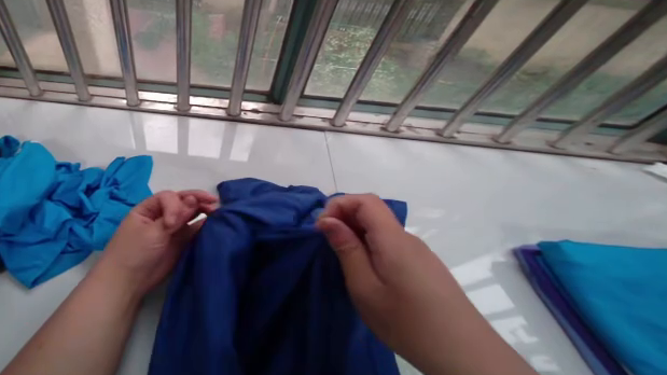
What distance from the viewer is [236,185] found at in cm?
49.0

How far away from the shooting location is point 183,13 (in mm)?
379

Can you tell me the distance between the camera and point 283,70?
60.3 centimetres

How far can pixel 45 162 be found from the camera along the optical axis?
357mm

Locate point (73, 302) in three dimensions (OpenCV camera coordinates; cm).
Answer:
(-23.4, 14.5, 30.0)

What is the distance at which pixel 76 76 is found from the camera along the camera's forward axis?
458 millimetres

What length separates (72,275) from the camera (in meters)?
0.363

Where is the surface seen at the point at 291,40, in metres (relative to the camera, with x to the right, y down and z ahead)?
(-0.055, -0.329, 0.535)

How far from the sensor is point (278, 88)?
25.33 inches

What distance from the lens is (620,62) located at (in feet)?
2.459

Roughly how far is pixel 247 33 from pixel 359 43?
4.781m

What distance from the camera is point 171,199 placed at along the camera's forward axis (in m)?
0.338

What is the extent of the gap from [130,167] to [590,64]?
2.389 feet

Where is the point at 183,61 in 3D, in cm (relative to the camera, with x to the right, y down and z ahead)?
(-22.9, -26.0, 46.5)
